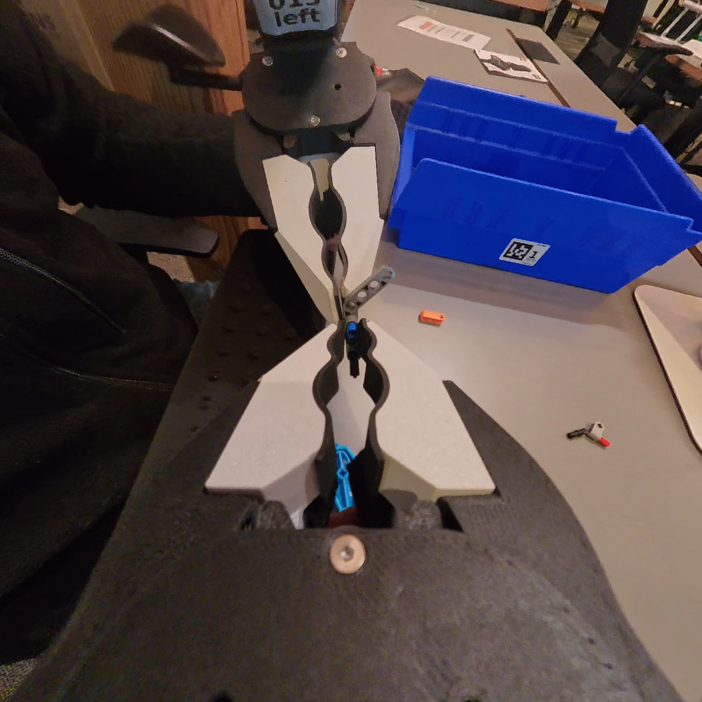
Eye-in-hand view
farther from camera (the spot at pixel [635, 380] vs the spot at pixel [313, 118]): spot at pixel [635, 380]
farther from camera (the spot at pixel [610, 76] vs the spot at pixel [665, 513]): spot at pixel [610, 76]
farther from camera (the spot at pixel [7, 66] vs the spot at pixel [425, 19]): spot at pixel [425, 19]
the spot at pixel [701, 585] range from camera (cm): 20.2
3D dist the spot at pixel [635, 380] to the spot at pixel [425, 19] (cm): 141.7
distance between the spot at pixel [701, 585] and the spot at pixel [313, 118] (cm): 39.0
